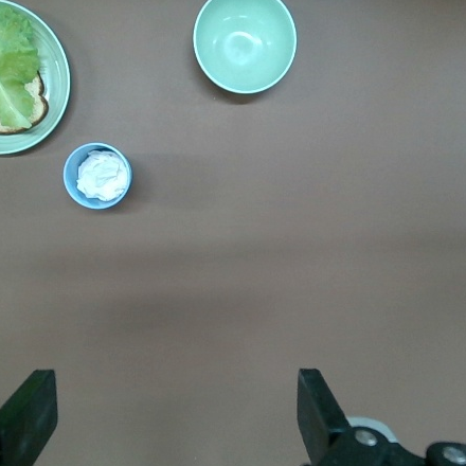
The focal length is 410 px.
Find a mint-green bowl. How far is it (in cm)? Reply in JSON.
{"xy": [245, 38], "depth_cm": 56.5}
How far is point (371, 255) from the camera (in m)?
0.639
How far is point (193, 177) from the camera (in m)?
0.602
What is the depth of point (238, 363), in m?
0.649
